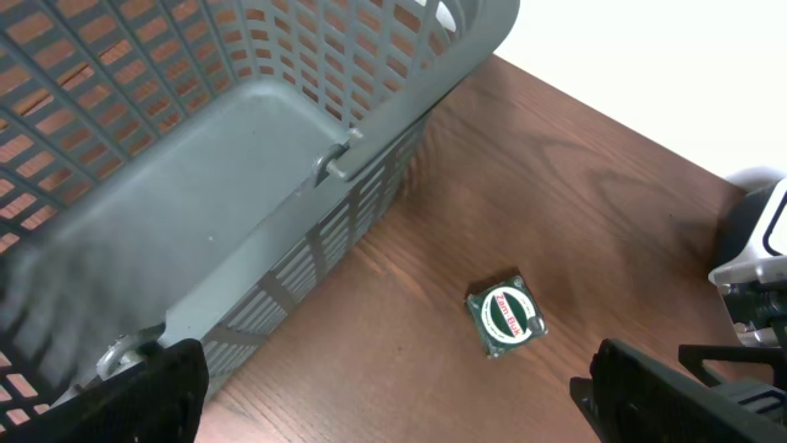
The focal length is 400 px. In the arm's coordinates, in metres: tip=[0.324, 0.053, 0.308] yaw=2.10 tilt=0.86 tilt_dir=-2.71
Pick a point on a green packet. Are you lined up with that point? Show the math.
Green packet: at (504, 309)
Going straight down, the gripper lands at: (357, 384)
Error right in the image ≈ 0.143 m
Error up in the image ≈ 0.073 m
Image right, in the arm's axes = (cos(yaw), sin(yaw)) = (cos(2.10), sin(2.10)) = (-0.505, 0.863)
Image up, in the arm's axes = (-sin(yaw), cos(yaw)) = (-0.863, -0.505)
Move = error right × image right + error up × image up = 0.143 × (-0.505, 0.863) + 0.073 × (-0.863, -0.505) = (-0.135, 0.087) m
Goal = tip + move = (0.324, 0.053) + (-0.135, 0.087) = (0.189, 0.140) m
Length of the move = √((-0.135)² + 0.087²) = 0.161 m
Lined up (within 0.02 m)? 0.161 ≥ 0.02, so no
